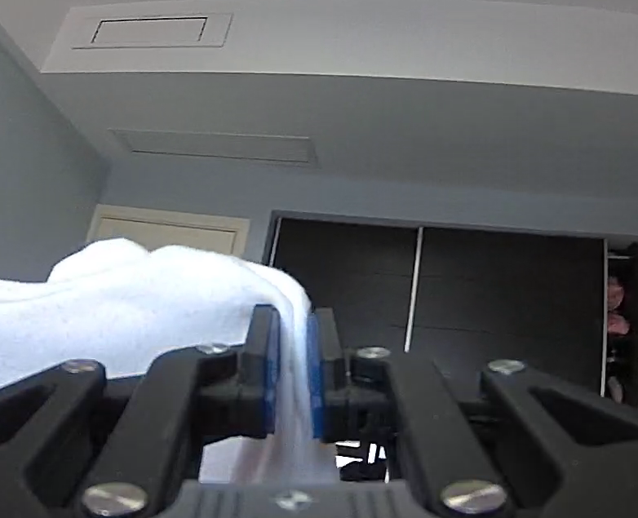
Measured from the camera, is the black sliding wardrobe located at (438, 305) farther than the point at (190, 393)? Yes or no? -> yes
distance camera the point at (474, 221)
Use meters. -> 2.831 meters
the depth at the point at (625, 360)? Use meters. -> 2.609 meters
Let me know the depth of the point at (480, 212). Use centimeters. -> 283.4 centimeters
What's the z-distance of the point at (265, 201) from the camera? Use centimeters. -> 299.9 centimeters
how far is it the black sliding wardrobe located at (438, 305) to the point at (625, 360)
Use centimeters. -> 94.9 centimeters
